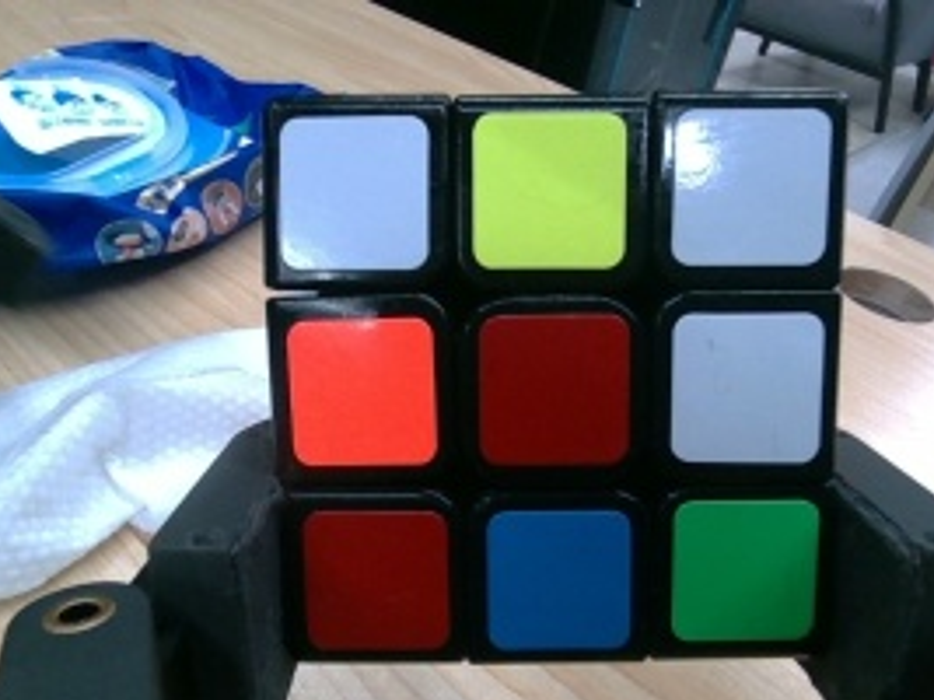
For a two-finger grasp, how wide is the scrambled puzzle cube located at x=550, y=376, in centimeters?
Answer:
5.7
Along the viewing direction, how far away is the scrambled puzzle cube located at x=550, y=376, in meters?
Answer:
0.077
